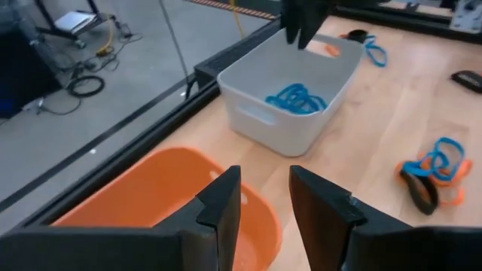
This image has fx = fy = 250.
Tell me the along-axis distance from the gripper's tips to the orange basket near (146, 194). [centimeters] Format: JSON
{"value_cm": 11.3}
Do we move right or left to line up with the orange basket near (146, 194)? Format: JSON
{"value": "left"}
